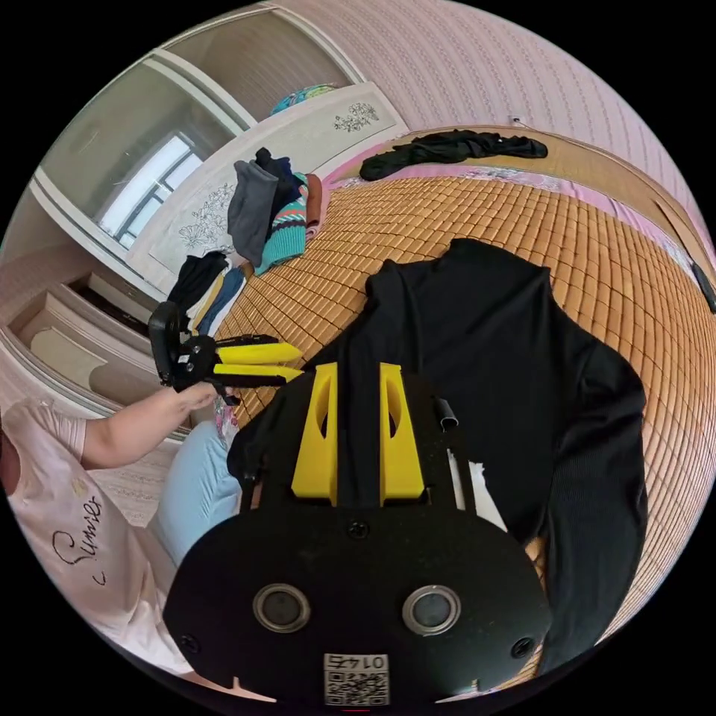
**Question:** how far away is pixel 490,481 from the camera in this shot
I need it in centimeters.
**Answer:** 16.9

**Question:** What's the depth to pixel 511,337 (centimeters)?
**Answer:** 20.8

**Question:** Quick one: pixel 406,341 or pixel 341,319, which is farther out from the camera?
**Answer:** pixel 341,319

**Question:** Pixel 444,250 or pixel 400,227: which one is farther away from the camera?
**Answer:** pixel 400,227

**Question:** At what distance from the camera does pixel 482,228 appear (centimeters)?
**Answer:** 28.8

